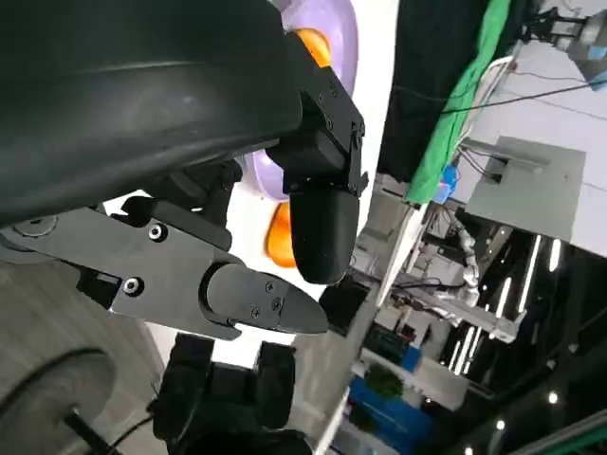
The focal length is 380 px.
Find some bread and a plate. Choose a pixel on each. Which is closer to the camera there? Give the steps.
Bread: pixel (277, 238), depth ≈ 43.8 cm
Plate: pixel (343, 39), depth ≈ 38.9 cm
Comparison: 38.9 < 43.8
Closer: plate
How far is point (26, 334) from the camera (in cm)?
100.1
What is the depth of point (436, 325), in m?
5.128
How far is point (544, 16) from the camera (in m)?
1.100
